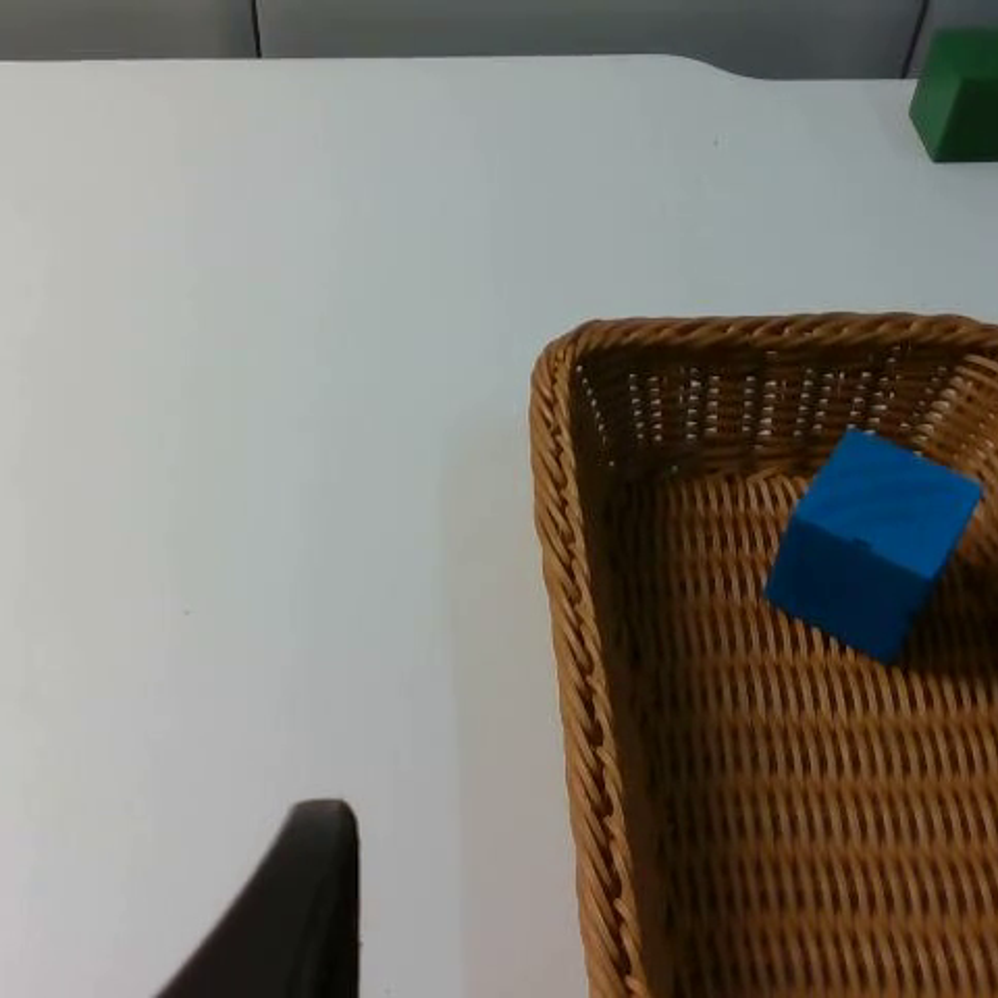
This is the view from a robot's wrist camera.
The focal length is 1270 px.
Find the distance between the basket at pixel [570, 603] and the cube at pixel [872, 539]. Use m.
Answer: About 0.106 metres.
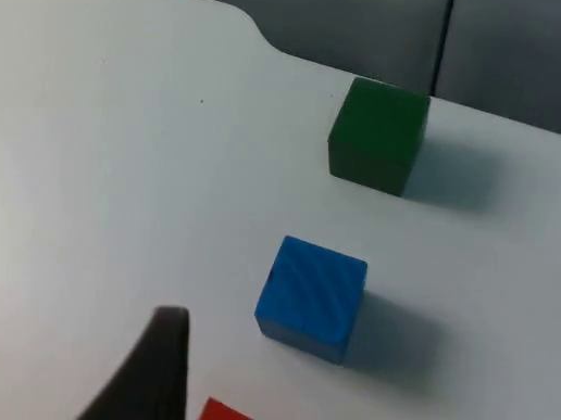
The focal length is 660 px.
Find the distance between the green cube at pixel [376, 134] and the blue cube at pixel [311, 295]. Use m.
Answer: About 0.113 metres.
